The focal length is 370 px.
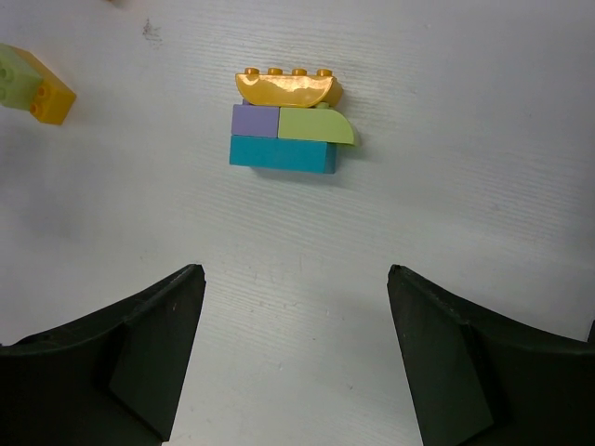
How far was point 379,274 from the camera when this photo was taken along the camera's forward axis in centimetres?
24.8

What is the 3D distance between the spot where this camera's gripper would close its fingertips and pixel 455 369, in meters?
0.076

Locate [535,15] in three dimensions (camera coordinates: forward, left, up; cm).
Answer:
(20.6, -13.8, 11.8)

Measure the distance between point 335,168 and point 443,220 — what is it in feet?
0.255

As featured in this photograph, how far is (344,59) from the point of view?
23.9 cm

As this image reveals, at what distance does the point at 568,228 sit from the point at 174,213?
10.53 inches

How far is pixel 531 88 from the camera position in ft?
0.693

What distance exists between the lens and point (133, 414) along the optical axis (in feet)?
0.288

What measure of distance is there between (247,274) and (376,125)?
14.1 cm

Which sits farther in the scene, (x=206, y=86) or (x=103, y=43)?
(x=103, y=43)

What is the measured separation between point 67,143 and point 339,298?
262mm

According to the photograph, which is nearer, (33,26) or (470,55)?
(470,55)

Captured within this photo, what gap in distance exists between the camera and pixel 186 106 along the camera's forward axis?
275mm

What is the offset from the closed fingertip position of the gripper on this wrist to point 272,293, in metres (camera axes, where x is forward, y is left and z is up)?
(0.123, 0.016, -0.032)

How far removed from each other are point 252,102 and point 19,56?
218 millimetres

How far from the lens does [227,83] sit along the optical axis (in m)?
0.264

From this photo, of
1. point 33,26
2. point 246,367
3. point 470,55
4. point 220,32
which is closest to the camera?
point 470,55

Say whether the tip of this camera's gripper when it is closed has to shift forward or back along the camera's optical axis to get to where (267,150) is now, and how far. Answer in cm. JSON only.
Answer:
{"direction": "forward", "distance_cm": 7.9}

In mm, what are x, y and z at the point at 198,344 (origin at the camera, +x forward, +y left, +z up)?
(296, 78, -99)

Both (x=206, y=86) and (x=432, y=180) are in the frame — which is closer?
(x=432, y=180)

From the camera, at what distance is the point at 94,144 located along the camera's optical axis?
303 mm

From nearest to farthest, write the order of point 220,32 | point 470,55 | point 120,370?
1. point 120,370
2. point 470,55
3. point 220,32

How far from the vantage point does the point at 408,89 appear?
230 millimetres

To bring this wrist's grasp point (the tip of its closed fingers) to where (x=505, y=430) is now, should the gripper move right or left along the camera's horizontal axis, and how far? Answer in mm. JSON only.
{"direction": "right", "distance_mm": 39}

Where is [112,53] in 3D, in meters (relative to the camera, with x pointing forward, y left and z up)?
(0.288, 0.145, 0.134)

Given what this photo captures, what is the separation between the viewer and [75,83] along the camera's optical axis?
0.990 ft

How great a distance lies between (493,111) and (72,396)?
24.2cm
